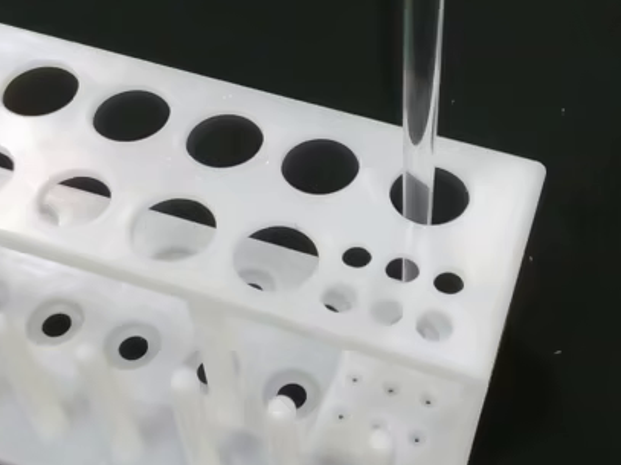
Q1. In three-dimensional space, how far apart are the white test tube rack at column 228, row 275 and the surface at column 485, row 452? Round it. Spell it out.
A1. Twelve centimetres.

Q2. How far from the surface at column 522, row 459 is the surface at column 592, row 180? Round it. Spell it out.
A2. Twelve centimetres.

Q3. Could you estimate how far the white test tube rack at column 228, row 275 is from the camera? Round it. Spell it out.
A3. Twenty-three centimetres.

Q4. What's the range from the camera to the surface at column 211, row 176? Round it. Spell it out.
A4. Twenty-five centimetres.

